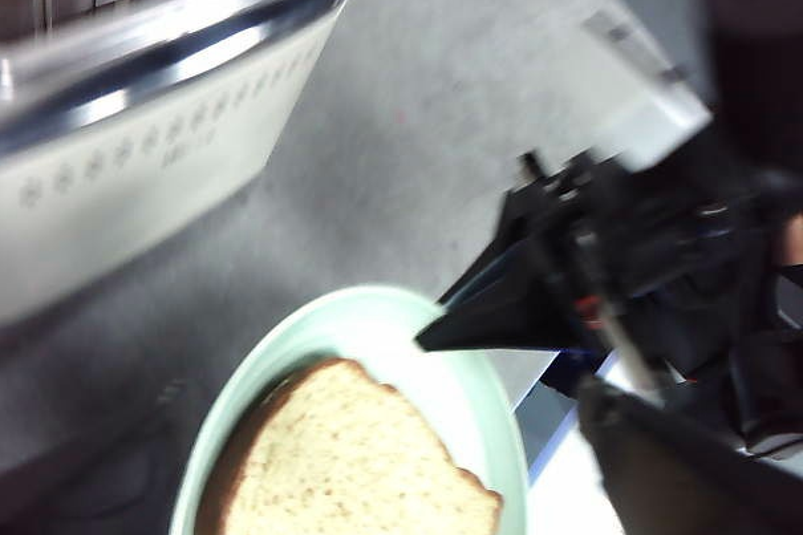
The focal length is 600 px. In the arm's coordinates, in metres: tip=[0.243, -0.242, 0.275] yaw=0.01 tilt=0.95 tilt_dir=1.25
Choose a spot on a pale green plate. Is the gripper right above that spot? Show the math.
Pale green plate: at (368, 324)
Spot straight below the gripper: (199, 533)
Error right in the image ≈ 0.029 m
Error up in the image ≈ 0.058 m
Image right, in the arm's axes = (cos(yaw), sin(yaw)) = (cos(0.01), sin(0.01)) = (1.000, 0.010)
Image up, in the arm's axes = (-sin(yaw), cos(yaw)) = (-0.010, 1.000)
Move = error right · image right + error up · image up = 0.029 · (1.000, 0.010) + 0.058 · (-0.010, 1.000) = (0.028, 0.058) m
Goal = tip + move = (0.243, -0.242) + (0.028, 0.058) = (0.271, -0.184) m
Distance to move = √(0.028² + 0.058²) = 0.064 m
Lined up (within 0.02 m)? 0.064 ≥ 0.02, so no
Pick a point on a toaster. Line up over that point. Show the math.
Toaster: at (129, 82)
Spot straight below the gripper: (199, 533)
Error right in the image ≈ -0.075 m
Error up in the image ≈ 0.139 m
Image right, in the arm's axes = (cos(yaw), sin(yaw)) = (cos(0.01), sin(0.01)) = (1.000, 0.010)
Image up, in the arm's axes = (-sin(yaw), cos(yaw)) = (-0.010, 1.000)
Move = error right · image right + error up · image up = -0.075 · (1.000, 0.010) + 0.139 · (-0.010, 1.000) = (-0.076, 0.138) m
Goal = tip + move = (0.243, -0.242) + (-0.076, 0.138) = (0.167, -0.104) m
Distance to move = √((-0.076)² + 0.138²) = 0.158 m
Lined up already (within 0.02 m)? 0.158 ≥ 0.02, so no
